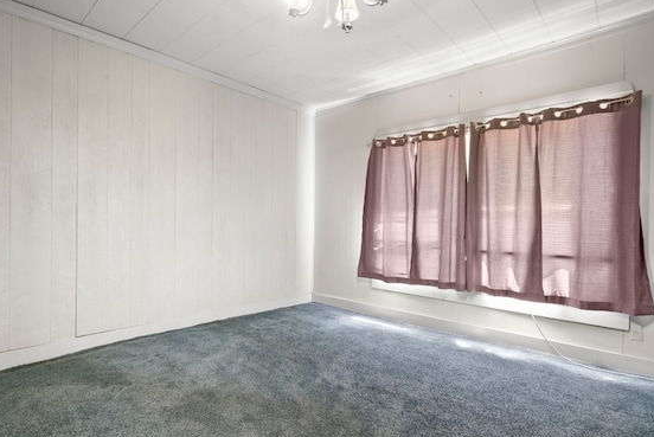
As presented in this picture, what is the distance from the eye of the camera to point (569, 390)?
7.09 ft

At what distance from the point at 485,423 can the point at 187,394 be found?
63.3 inches

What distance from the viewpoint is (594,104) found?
261cm

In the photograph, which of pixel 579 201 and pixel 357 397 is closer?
pixel 357 397

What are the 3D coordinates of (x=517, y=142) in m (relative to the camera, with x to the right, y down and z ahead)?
(1.57, -0.62, 2.94)

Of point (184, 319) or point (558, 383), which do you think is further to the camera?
point (184, 319)

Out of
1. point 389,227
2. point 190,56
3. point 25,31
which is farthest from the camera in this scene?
point 389,227

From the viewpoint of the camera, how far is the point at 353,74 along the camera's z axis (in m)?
3.48

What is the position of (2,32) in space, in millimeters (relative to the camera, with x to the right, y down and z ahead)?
(-2171, -1244, 2285)

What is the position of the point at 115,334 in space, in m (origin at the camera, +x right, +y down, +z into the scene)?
(-1.73, 0.95, 2.76)

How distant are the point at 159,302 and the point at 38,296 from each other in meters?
0.88

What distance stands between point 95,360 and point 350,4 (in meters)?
2.82

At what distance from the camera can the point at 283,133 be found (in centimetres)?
421

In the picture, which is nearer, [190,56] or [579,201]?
[579,201]

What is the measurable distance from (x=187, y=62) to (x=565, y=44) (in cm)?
317

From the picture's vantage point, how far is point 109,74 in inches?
109

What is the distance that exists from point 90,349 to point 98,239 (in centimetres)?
85

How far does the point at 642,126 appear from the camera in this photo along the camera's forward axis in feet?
8.15

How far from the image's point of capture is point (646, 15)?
2.49 m

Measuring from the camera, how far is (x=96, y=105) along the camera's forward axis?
2694 mm

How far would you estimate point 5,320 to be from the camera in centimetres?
225

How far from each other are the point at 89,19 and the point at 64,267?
6.00 ft

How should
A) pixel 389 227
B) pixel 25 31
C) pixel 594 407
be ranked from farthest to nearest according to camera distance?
pixel 389 227 → pixel 25 31 → pixel 594 407
